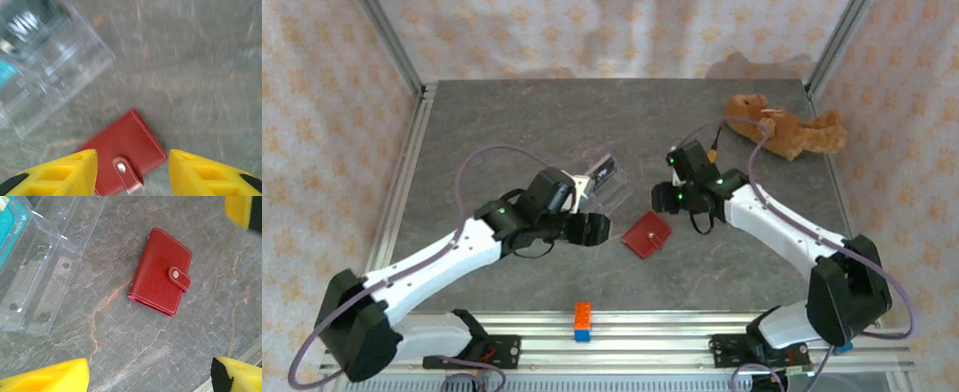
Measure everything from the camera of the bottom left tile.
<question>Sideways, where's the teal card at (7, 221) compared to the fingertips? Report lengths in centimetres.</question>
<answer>That's 10.9 centimetres left.</answer>
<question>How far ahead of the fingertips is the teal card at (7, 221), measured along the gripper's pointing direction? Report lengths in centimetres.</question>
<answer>That'd be 7.9 centimetres.</answer>
